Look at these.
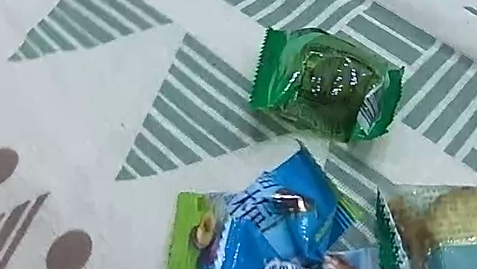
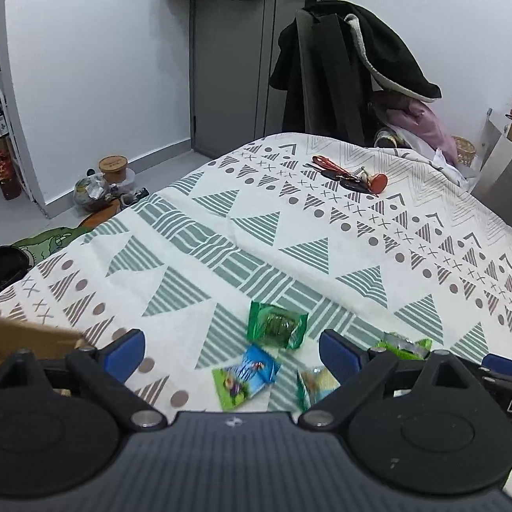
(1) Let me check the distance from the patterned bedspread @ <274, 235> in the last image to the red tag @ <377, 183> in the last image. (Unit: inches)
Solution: 9.8
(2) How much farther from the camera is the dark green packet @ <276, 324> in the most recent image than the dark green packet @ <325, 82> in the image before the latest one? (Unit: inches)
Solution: 3.0
